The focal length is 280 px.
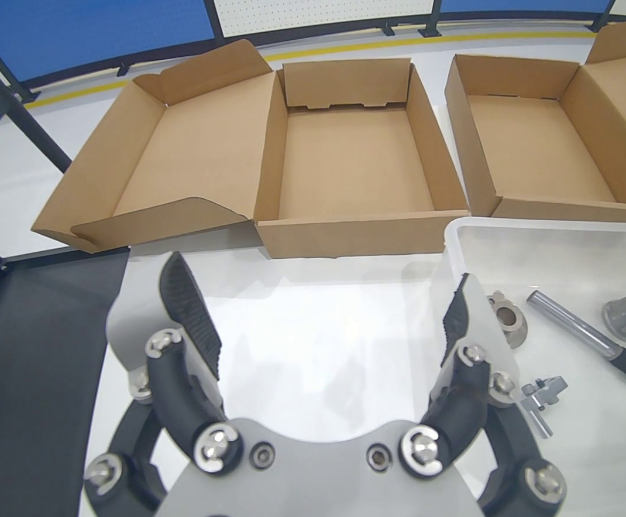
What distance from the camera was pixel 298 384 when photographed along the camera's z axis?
257 millimetres

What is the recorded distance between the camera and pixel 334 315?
29.0 centimetres

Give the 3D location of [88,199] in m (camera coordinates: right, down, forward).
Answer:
(-0.275, -0.073, 0.326)

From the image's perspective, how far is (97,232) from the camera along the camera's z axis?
0.915 ft

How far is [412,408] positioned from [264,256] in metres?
0.216

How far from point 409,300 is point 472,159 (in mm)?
197

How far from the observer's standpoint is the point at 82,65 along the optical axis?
133.4 centimetres

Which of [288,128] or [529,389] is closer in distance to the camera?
[529,389]

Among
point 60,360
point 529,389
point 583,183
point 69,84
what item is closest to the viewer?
point 529,389

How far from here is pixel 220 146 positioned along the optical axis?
1.171 feet

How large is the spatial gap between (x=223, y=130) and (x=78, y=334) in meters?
0.312

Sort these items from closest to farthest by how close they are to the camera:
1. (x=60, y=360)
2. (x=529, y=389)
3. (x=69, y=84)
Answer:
(x=529, y=389), (x=60, y=360), (x=69, y=84)

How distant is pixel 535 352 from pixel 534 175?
242mm

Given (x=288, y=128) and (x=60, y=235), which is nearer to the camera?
(x=60, y=235)

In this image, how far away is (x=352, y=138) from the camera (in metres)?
0.427

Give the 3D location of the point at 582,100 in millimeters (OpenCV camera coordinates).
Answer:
(406, -237, 398)

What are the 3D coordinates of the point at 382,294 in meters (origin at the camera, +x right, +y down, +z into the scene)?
(0.074, 0.038, 0.300)

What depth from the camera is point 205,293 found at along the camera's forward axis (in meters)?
0.312

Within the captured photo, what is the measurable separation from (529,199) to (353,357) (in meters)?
0.234

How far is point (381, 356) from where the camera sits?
0.267 m

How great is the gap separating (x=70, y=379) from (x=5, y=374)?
0.101 m

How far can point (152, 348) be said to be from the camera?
3.16 inches

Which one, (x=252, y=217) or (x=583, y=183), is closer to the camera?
(x=252, y=217)
